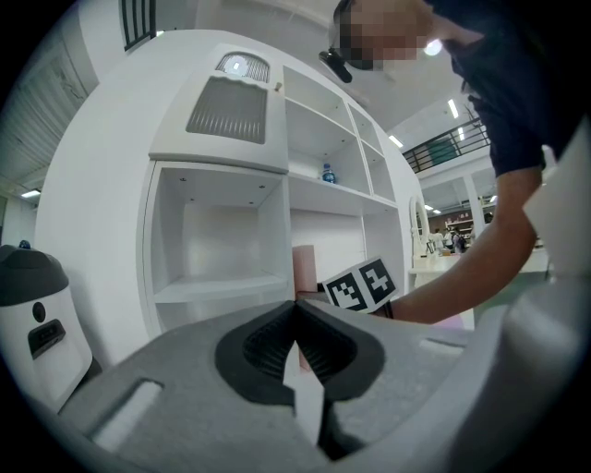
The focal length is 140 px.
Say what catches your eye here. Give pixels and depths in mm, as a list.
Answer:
- pink book (305, 265): 307 mm

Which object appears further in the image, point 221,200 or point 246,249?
point 246,249

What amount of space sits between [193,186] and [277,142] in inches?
9.08

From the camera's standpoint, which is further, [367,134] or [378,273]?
[367,134]

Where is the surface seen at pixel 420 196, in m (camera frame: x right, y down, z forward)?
(2.017, -0.600, 1.773)

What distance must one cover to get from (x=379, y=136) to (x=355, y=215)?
1317 mm

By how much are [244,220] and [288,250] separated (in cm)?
28.7

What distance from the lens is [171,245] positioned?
0.270 meters

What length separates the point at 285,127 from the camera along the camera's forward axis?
1.072 feet

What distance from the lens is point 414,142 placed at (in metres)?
3.300

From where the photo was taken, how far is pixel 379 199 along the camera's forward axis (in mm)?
561

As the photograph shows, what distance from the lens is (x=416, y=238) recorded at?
4.217 ft

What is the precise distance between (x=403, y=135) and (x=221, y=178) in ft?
19.927

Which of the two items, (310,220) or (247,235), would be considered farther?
(310,220)

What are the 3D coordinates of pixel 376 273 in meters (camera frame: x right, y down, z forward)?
(0.112, 0.057, 0.175)

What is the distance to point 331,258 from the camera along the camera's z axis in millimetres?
728

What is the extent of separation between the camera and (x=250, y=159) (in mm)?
266

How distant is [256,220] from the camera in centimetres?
52.6
